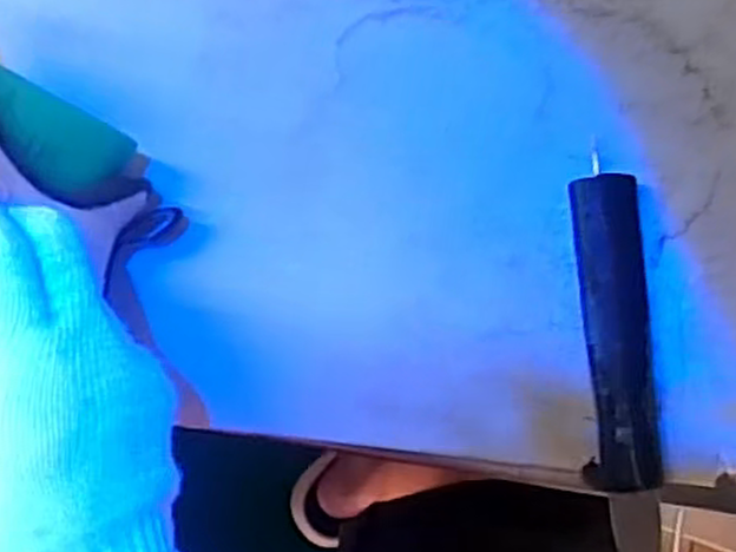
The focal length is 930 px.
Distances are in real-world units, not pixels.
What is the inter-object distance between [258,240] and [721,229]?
0.198 meters

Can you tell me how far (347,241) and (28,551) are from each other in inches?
7.23

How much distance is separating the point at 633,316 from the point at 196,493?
2.522 ft

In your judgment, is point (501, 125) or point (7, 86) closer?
point (7, 86)

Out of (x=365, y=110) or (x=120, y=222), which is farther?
(x=365, y=110)

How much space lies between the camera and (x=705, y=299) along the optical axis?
394mm

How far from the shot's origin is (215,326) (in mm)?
379

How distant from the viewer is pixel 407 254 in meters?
0.392

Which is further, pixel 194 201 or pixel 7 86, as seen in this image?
pixel 194 201

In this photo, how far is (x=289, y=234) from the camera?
386mm

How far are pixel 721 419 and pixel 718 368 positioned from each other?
0.022 meters

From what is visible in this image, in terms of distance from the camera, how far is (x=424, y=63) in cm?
39.8

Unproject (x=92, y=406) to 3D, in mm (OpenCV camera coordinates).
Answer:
(-77, 37, 263)

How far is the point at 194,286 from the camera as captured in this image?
381 millimetres

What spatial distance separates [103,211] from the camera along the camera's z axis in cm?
34.9

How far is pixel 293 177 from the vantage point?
1.279ft

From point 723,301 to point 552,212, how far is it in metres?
0.084

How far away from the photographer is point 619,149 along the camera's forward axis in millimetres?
395

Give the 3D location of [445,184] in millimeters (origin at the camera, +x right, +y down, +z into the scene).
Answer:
(33, -38, 396)

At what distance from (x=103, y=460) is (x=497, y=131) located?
0.219 m

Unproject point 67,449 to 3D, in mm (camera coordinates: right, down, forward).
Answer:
(-81, 47, 256)
